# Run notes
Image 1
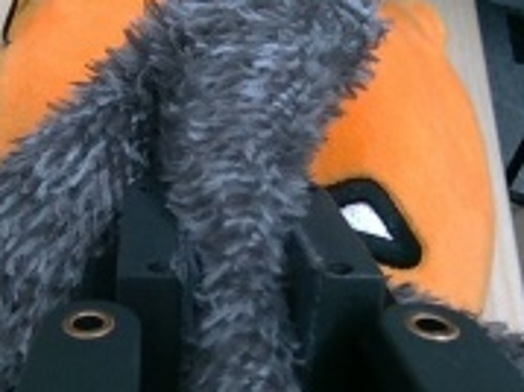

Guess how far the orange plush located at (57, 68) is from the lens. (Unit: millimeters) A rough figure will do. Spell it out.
one hundred fourteen millimetres
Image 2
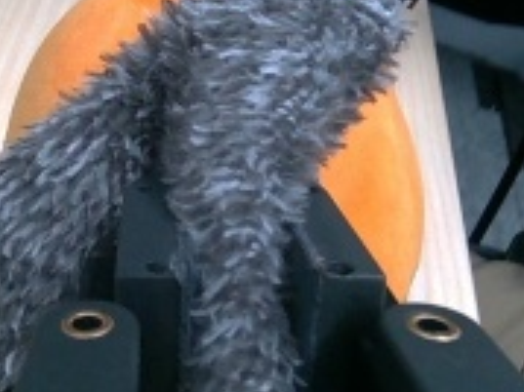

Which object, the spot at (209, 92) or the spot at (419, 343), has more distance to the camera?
the spot at (209, 92)
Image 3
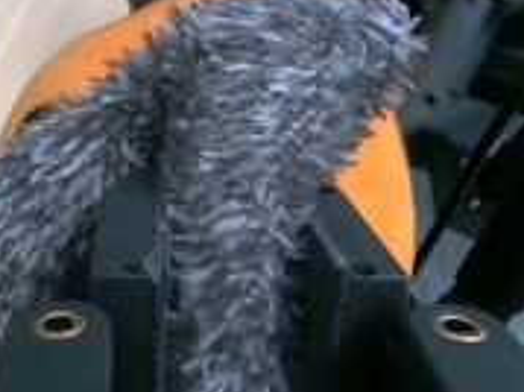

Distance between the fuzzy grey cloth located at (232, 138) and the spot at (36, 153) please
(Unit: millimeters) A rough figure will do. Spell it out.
thirty-three millimetres
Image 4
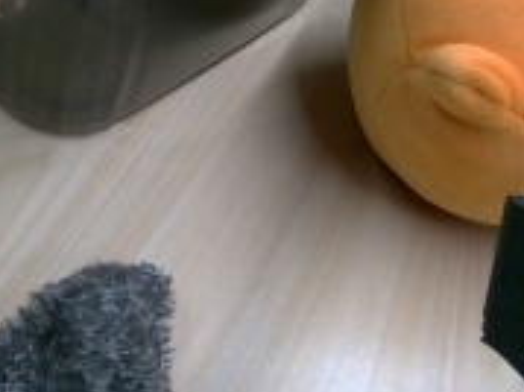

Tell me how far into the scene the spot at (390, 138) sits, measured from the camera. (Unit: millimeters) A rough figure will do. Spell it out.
two hundred twenty-four millimetres
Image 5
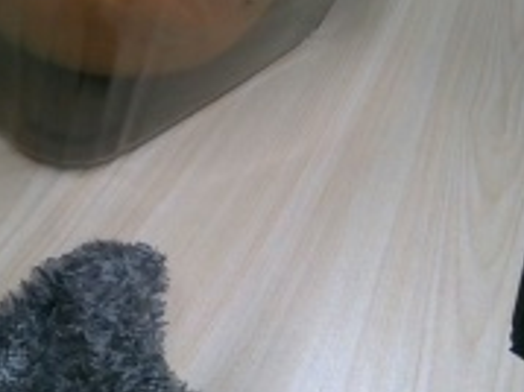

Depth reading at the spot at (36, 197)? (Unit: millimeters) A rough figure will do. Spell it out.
two hundred ten millimetres
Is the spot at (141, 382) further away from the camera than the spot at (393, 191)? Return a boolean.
false
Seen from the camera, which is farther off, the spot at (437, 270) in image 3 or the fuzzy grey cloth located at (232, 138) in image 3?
the spot at (437, 270) in image 3
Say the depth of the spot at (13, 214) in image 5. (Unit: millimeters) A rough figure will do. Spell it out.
two hundred one millimetres
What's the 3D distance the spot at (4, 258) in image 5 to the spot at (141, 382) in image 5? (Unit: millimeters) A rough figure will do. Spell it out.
eighty-three millimetres
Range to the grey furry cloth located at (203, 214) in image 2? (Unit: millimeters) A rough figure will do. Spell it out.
eighty-seven millimetres
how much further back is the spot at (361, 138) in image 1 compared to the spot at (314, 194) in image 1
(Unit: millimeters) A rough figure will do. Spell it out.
twenty-five millimetres
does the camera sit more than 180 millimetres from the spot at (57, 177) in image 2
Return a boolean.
false
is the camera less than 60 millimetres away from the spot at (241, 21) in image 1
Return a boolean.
false
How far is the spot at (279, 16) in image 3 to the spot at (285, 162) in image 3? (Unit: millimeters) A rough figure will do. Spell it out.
thirty-four millimetres
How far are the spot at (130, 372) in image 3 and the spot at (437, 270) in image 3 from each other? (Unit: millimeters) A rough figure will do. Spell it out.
one thousand two hundred eighty-five millimetres
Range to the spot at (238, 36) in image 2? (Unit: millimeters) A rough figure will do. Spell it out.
ninety-nine millimetres
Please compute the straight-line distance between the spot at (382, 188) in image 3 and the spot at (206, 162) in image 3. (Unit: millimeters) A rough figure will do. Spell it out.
fifty-two millimetres
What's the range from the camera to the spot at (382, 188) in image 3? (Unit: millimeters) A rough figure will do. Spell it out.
one hundred thirty-four millimetres
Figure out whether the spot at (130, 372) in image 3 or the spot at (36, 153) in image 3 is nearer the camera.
the spot at (130, 372) in image 3
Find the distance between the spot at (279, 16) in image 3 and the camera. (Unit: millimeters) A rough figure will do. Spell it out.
one hundred fifteen millimetres
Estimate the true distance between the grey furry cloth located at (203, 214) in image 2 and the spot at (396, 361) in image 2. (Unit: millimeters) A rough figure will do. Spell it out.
thirty-one millimetres
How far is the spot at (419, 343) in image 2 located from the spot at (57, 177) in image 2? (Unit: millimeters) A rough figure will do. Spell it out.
fifty-five millimetres
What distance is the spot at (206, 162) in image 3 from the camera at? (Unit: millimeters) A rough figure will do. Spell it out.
ninety-three millimetres
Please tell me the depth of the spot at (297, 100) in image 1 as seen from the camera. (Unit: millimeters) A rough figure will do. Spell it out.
ninety-seven millimetres
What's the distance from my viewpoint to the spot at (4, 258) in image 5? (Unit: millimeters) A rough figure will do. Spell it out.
one hundred ninety millimetres
